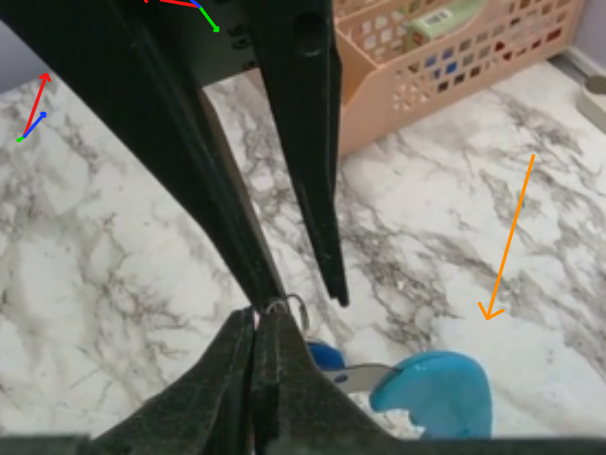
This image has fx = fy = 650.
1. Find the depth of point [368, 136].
Estimated at 640 mm.
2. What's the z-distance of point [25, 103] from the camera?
About 726 mm from the camera.
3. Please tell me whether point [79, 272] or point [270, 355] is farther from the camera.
I think point [79, 272].
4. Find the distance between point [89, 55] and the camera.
I'd estimate 129 mm.
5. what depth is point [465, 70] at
Looks like 660 mm.
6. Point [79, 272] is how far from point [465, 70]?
Around 423 mm, point to point.
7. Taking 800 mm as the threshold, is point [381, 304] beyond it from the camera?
No
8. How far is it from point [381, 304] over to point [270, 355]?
roughly 437 mm
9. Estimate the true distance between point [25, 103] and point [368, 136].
About 390 mm.
